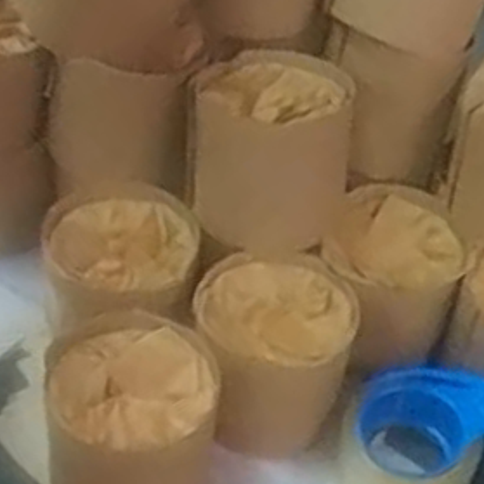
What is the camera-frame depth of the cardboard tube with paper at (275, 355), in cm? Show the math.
Edges: (275, 256), (275, 458)
Physical span across the view ≈ 15.7 cm
Apparent span = 458 - 256 = 202 px
Focal length ≈ 1040 px
Depth = focal length * physical span / apparent span = 1040 * 15.7 / 202 = 80.8 cm
